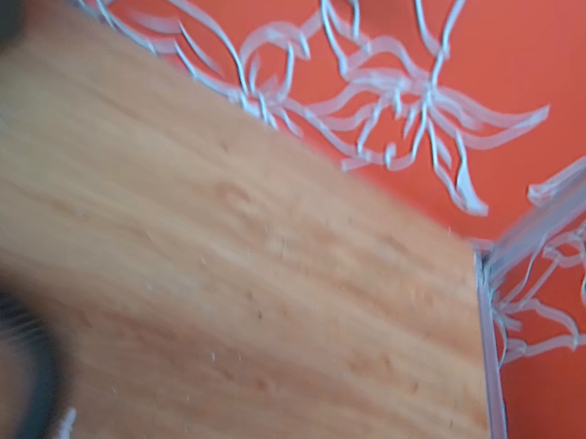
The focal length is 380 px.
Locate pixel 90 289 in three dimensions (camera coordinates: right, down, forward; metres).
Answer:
(-0.156, 0.054, 0.332)

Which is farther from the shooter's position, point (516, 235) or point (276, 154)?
point (516, 235)

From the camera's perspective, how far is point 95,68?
1.628 feet

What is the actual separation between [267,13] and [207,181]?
220 mm

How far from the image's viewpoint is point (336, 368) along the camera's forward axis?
1.188 feet

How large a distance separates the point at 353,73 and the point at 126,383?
42.4cm

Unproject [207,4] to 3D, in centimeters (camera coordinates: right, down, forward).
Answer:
(-10.0, -25.1, 53.1)

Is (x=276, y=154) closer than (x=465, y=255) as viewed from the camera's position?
Yes

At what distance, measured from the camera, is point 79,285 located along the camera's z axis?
0.332 metres

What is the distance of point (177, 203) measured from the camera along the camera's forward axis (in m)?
0.418

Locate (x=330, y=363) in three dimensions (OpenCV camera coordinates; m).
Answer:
(0.039, 0.133, 0.364)

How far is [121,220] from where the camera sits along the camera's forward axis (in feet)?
1.255

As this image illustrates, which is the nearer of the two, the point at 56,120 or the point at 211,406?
the point at 211,406

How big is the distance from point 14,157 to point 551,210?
642mm

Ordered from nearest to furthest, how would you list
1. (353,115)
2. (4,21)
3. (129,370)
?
(129,370) → (4,21) → (353,115)

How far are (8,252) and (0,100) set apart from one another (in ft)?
0.535

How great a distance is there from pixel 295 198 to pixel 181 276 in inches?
7.11

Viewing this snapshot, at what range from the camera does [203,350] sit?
331 millimetres

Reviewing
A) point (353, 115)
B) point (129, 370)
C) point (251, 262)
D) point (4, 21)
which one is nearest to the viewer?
point (129, 370)

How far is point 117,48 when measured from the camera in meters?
0.535

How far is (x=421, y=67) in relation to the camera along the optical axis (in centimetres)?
48.9

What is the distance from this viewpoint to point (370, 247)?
0.490m

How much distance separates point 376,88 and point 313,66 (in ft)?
0.288
